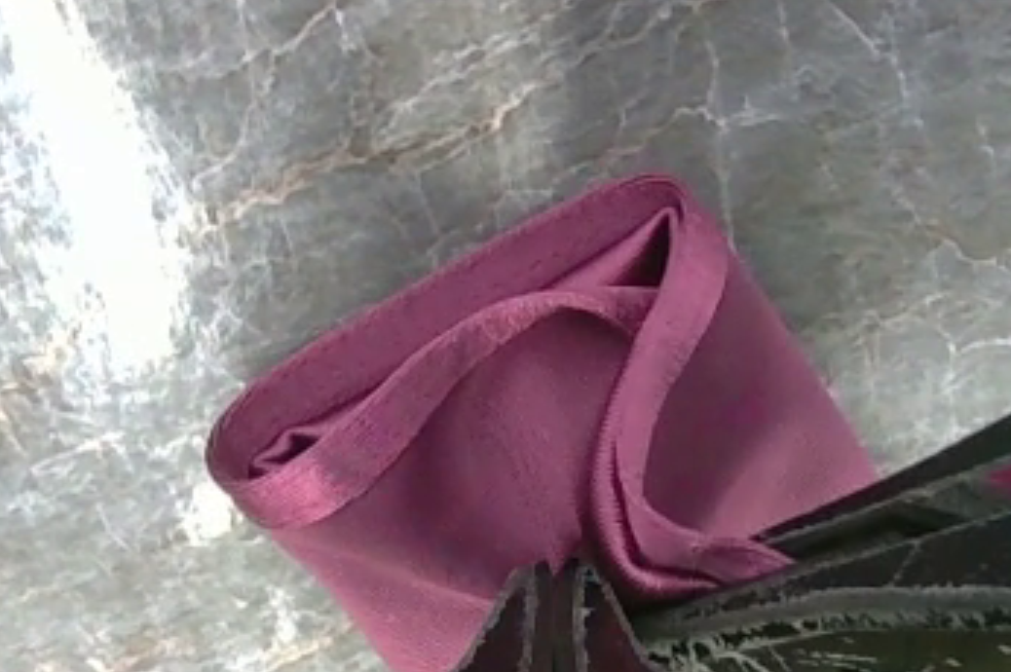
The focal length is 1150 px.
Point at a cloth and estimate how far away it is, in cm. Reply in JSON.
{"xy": [588, 390], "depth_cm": 14.6}
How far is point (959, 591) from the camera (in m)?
0.10
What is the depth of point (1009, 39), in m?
0.16
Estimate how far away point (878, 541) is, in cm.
11.9
